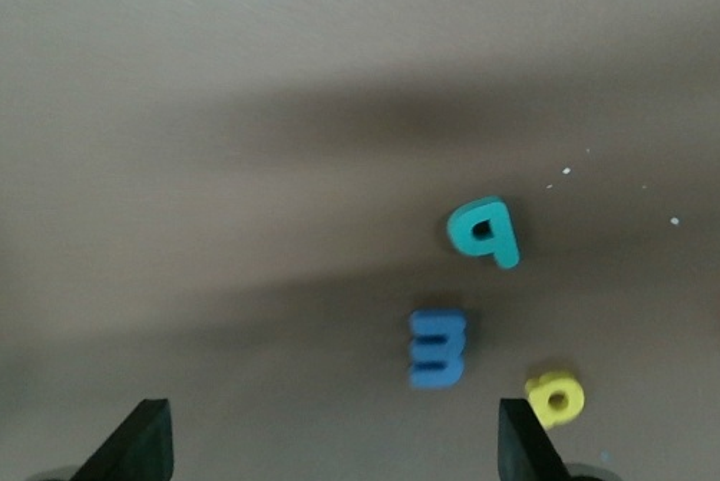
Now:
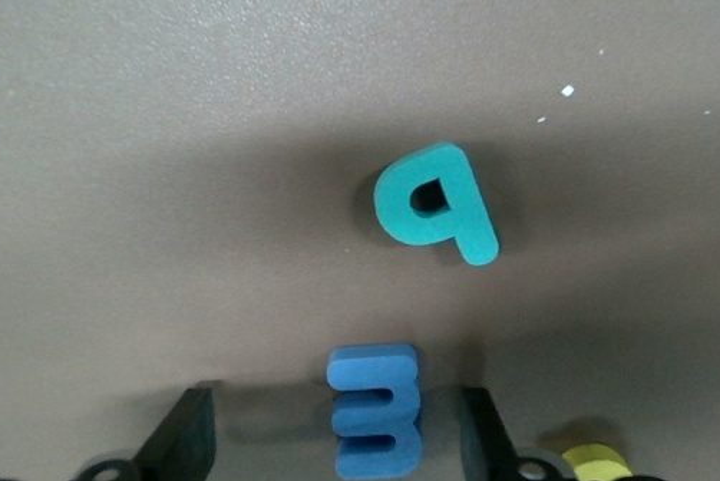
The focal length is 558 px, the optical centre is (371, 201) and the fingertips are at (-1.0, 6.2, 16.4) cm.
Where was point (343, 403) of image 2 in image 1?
[417, 342]
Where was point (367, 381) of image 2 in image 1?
[434, 331]
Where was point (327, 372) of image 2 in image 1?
[410, 324]
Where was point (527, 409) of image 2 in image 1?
[524, 348]
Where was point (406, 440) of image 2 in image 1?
[454, 365]
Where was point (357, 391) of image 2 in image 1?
[427, 336]
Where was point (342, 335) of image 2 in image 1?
[419, 302]
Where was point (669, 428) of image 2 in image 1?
[605, 361]
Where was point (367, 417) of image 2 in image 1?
[431, 351]
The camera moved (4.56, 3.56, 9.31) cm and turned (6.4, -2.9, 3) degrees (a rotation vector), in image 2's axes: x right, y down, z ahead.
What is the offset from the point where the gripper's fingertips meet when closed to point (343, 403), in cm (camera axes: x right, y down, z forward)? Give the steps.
In image 1: (417, 342)
Lens distortion: small
Corrected for the turn = (417, 342) rotated by (-6.4, 2.9, -3) degrees = (457, 408)
Shift in x = 457 − 343 = 114 px
Pixels from centre = 457 − 371 = 86 px
Depth = (focal length × move right − pixels from centre × move ahead) ÷ shift = (558 × 4.56 − 86 × 9.31) ÷ 114 = (2544.48 − 800.66) ÷ 114 = 1743.82 ÷ 114 = 15.3 cm
Right of the camera = (x − centre x) × depth ÷ focal length = (343 − 371) × 15.3 ÷ 558 = -0.8 cm
Down from the camera = (y − centre y) × depth ÷ focal length = (403 − 201) × 15.3 ÷ 558 = 5.5 cm
From the fingertips = (right, down, depth) − fingertips = (-0.8, 5.5, 15.3) − (-1.0, 6.2, 16.4) = (0.2, -0.7, -1.1) cm
Between the fingers? yes
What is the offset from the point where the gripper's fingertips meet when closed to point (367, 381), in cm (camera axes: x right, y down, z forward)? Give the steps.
In image 1: (434, 331)
Lens distortion: small
Corrected for the turn = (434, 331) rotated by (-6.4, 2.9, -3) degrees = (474, 396)
Shift in x = 474 − 367 = 107 px
Pixels from centre = 474 − 371 = 103 px
Depth = (focal length × move right − pixels from centre × move ahead) ÷ shift = (558 × 4.56 − 103 × 9.31) ÷ 107 = (2544.48 − 958.93) ÷ 107 = 1585.55 ÷ 107 = 14.8 cm
Right of the camera = (x − centre x) × depth ÷ focal length = (367 − 371) × 14.8 ÷ 558 = -0.1 cm
Down from the camera = (y − centre y) × depth ÷ focal length = (381 − 201) × 14.8 ÷ 558 = 4.8 cm
From the fingertips = (right, down, depth) − fingertips = (-0.1, 4.8, 14.8) − (-1.0, 6.2, 16.4) = (0.9, -1.4, -1.6) cm
Between the fingers? maybe
